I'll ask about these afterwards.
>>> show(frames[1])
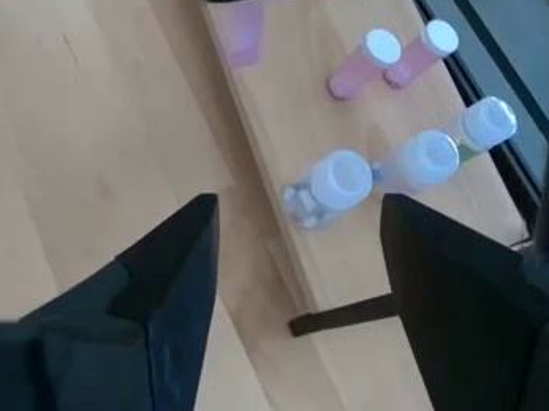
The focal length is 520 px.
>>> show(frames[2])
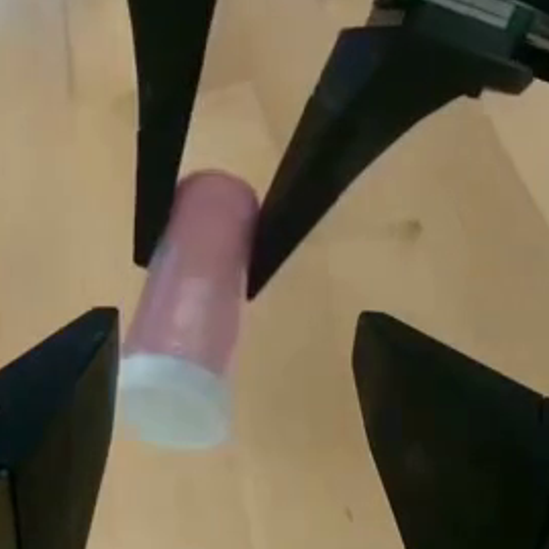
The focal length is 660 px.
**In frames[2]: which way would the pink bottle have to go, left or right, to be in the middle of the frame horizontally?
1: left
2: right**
2

